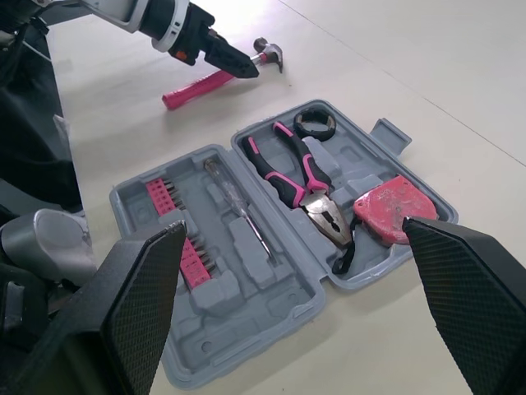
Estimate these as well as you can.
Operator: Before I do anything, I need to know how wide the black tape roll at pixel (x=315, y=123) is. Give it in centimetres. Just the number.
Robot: 4.5
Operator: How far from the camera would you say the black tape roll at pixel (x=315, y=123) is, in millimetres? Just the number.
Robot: 358
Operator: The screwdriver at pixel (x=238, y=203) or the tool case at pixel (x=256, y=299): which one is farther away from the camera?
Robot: screwdriver
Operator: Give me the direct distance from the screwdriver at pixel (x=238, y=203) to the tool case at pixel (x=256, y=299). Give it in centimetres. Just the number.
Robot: 8.8
